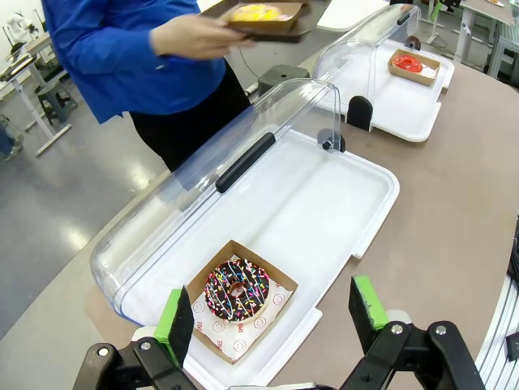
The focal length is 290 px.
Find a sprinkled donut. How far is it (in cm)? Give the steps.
Position in the image: (237, 286)
Endpoints: (221, 318), (251, 262)
Apparent span = sqrt((251 - 221)**2 + (318 - 262)**2) = 64 px
Physical span ~ 9.0 cm
Distance = focal length * physical span / apparent span = 290 * 9.0 / 64 = 40.8 cm
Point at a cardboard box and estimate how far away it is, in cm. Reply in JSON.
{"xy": [433, 64], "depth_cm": 70.6}
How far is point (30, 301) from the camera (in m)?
1.449
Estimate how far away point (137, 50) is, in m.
0.392
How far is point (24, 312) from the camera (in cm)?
138.3
